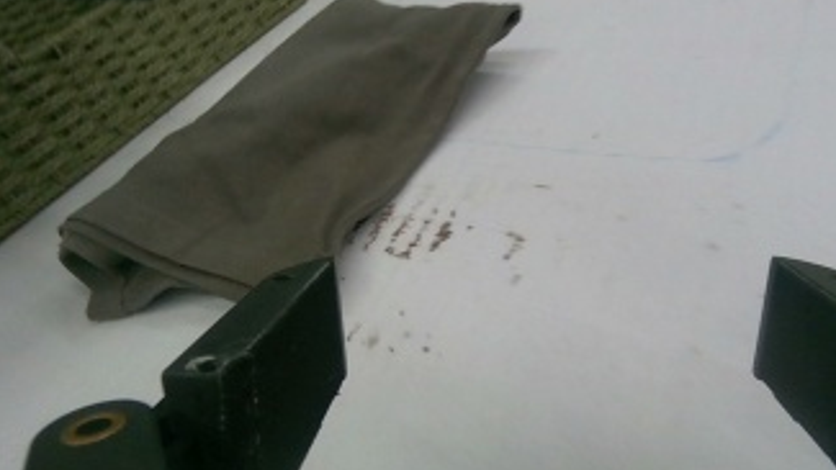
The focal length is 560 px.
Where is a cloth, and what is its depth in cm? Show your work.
Pixel: (243, 201)
Edges: (101, 317), (483, 5)
Span in the image = √((483 - 101)² + (317 - 5)²) = 493 px
Actual span ≈ 24.1 cm
Depth = focal length · actual span / span in the image = 560 · 24.1 / 493 = 27.4 cm
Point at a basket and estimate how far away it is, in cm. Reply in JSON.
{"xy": [96, 60], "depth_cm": 36.3}
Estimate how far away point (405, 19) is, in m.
0.303
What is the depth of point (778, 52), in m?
0.263
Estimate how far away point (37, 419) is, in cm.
22.2
